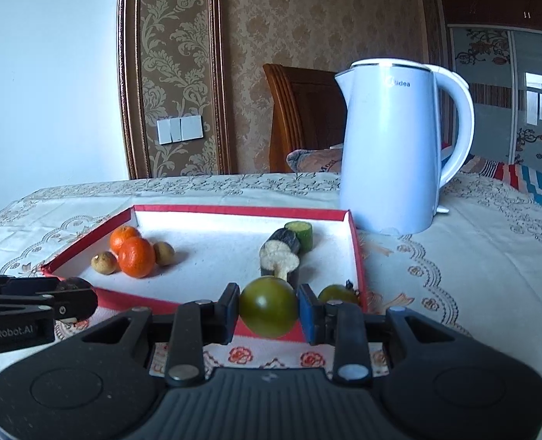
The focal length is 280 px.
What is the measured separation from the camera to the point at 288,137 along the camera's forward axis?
3.987 ft

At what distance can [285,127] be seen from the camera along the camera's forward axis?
1.205 m

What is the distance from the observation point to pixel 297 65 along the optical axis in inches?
51.16

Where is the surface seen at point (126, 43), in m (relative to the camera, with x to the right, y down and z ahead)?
(-0.497, -0.608, 0.767)

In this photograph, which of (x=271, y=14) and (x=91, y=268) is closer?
(x=91, y=268)

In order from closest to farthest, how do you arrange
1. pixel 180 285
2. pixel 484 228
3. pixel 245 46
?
pixel 180 285 < pixel 484 228 < pixel 245 46

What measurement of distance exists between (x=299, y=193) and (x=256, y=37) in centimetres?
98.5

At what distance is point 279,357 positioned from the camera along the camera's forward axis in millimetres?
195

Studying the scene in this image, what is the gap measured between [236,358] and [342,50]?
1.738 meters

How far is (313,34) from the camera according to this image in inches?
51.17

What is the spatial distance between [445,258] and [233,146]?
3.454 ft

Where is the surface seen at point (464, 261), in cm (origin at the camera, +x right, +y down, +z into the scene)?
(23.0, 4.9, 28.4)

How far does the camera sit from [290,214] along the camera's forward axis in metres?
0.367

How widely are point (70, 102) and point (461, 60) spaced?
3.790m

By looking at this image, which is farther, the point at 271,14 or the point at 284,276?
the point at 271,14

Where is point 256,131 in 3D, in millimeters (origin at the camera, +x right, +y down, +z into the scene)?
(-64, -403, 1268)

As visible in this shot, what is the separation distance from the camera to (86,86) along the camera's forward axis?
30.87 inches

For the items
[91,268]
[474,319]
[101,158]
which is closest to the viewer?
[474,319]

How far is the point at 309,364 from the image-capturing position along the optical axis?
18.8 centimetres

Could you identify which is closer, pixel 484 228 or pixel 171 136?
pixel 484 228

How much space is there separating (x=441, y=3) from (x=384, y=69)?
3659mm

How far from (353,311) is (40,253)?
18.15 inches

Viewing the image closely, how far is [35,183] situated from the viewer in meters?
0.817
